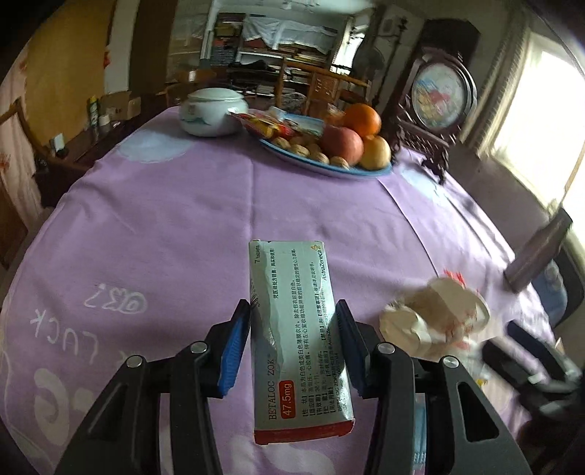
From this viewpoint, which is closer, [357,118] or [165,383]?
[165,383]

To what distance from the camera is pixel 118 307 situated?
135mm

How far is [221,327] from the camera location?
9.4 centimetres

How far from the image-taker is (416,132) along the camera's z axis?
46.0cm

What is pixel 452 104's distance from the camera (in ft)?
1.283

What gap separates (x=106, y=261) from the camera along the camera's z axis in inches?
6.14

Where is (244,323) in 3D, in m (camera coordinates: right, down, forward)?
(-0.024, 0.037, 0.103)

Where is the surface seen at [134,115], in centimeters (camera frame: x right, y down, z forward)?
(-137.1, -114.7, 130.5)

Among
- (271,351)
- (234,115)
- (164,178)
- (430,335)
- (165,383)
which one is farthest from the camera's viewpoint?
(234,115)

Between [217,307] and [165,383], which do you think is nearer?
[165,383]

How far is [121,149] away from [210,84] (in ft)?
6.068

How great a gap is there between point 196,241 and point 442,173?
2.131 ft

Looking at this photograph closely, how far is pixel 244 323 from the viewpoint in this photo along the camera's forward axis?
0.338ft

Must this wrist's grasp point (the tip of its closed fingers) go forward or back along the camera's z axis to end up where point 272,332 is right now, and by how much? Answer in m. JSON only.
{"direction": "back", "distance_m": 0.033}

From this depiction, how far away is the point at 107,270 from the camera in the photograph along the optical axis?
0.151 metres

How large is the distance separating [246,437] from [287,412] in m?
0.066

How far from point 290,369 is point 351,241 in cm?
19.1

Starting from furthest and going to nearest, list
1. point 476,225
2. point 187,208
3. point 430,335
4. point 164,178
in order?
point 476,225 > point 164,178 > point 187,208 > point 430,335

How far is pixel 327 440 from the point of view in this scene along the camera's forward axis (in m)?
0.110

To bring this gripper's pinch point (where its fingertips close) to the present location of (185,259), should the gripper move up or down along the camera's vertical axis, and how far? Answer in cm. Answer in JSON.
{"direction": "up", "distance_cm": 2.4}

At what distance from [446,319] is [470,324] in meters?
0.023

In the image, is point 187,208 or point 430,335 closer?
point 430,335

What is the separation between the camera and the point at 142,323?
0.136m

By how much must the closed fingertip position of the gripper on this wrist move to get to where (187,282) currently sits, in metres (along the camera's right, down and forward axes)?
(-0.089, -0.006, 0.041)

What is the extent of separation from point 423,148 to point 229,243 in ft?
1.916

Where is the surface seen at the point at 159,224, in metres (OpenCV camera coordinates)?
(-0.141, -0.026, 0.204)

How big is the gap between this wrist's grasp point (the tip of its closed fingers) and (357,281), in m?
0.107
